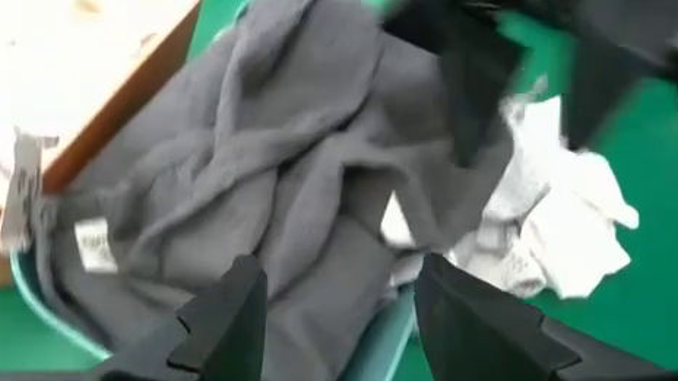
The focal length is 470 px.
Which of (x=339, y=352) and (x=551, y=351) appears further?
(x=339, y=352)

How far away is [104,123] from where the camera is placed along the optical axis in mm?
260

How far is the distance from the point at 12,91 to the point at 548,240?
0.435 meters

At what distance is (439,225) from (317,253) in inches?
2.45

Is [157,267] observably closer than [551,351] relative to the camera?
No

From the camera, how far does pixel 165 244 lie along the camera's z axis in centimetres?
23.0

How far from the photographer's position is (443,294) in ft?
0.292

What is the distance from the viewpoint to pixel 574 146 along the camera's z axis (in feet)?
0.542

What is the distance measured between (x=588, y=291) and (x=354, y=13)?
1.101 ft

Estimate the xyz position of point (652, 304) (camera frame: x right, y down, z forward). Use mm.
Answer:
(286, 105, 458)

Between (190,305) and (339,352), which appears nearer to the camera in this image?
(190,305)

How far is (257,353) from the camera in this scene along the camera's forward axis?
0.290ft

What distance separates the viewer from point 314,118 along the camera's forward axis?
0.239 meters

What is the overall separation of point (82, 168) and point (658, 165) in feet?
2.012

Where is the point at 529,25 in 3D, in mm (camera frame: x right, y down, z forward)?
(259, -226, 674)

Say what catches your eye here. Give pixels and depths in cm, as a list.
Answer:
- dark grey towels (260, 208): 22.8 cm

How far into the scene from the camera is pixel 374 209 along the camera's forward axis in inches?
9.55

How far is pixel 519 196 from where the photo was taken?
43.7 cm
